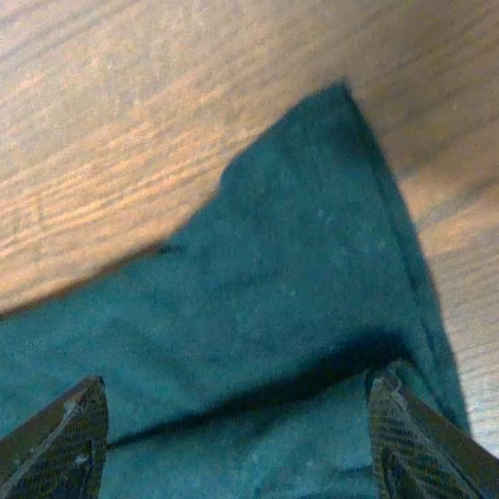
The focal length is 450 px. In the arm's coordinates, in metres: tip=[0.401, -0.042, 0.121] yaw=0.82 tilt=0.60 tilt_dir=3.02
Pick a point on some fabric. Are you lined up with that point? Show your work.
Fabric: at (236, 333)
Going straight down, the gripper lands at: (339, 334)
Gap right in the image ≈ -0.052 m
Gap up in the image ≈ -0.002 m
Image right, in the arm's axes = (cos(yaw), sin(yaw)) = (cos(0.82), sin(0.82)) = (0.682, 0.731)
Image up, in the arm's axes = (-sin(yaw), cos(yaw)) = (-0.731, 0.682)
Move = gap right × image right + gap up × image up = -0.052 × (0.682, 0.731) + (-0.002) × (-0.731, 0.682) = (-0.034, -0.039) m
New position = tip + move = (0.401, -0.042) + (-0.034, -0.039) = (0.367, -0.081) m
Length of the move = √((-0.034)² + (-0.039)²) = 0.052 m
Lined up (within 0.02 m)? 0.052 ≥ 0.02, so no
